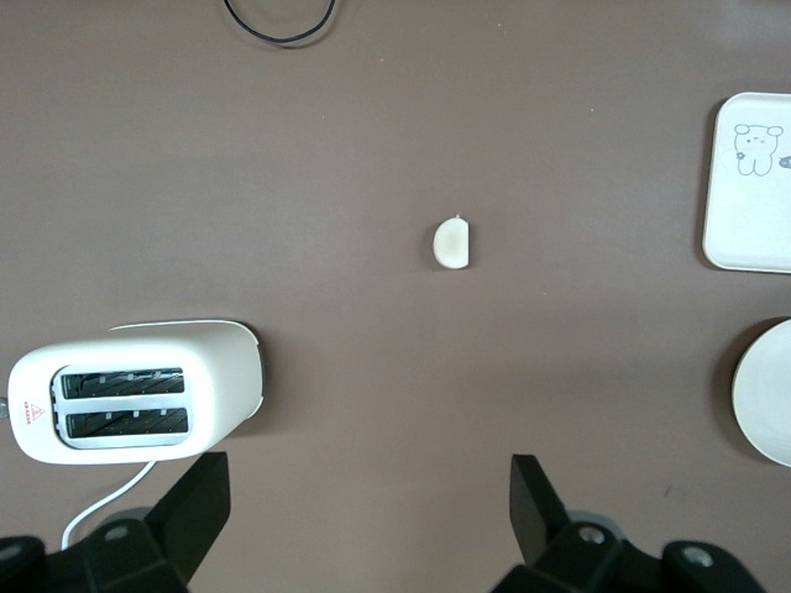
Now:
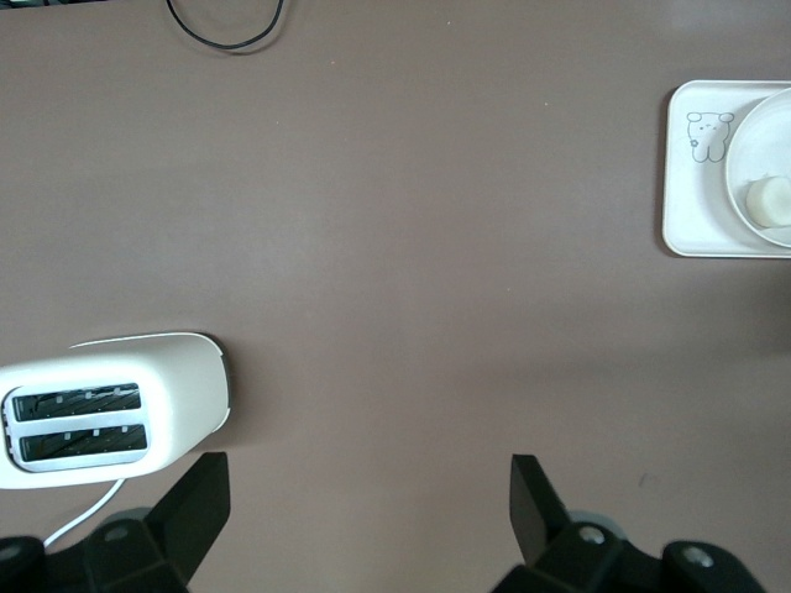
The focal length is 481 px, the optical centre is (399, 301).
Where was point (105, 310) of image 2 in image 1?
[145, 294]
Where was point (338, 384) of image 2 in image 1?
[370, 379]
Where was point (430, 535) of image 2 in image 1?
[453, 533]
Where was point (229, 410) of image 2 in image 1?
[262, 399]
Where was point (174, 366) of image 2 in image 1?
[218, 352]
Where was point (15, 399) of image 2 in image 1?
[63, 377]
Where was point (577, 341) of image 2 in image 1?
[611, 349]
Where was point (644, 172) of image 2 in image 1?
[687, 183]
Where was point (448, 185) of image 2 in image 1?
[489, 187]
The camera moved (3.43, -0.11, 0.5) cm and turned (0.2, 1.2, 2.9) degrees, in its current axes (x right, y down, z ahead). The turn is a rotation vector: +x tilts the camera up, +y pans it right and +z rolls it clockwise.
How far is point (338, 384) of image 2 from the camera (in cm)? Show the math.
In image 1: (370, 379)
Lens distortion: small
With the camera's turn undone = (370, 379) rotated by (-0.2, -1.2, -2.9) degrees = (364, 382)
Shift in x = 364 - 338 = 26 px
Pixels from centre = 364 - 399 = -35 px
Depth = (focal length * move right - pixels from centre * move ahead) / shift = (481 * 3.43 - (-35) * 0.5) / 26 = (1649.83 - (-17.5)) / 26 = 1667.33 / 26 = 64.1 cm
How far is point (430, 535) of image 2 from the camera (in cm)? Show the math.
In image 1: (453, 533)
Lens distortion: small
With the camera's turn undone = (453, 533) rotated by (-0.2, -1.2, -2.9) degrees = (455, 532)
Shift in x = 455 - 430 = 25 px
Pixels from centre = 455 - 399 = 56 px
Depth = (focal length * move right - pixels from centre * move ahead) / shift = (481 * 3.43 - 56 * 0.5) / 25 = (1649.83 - 28) / 25 = 1621.83 / 25 = 64.9 cm
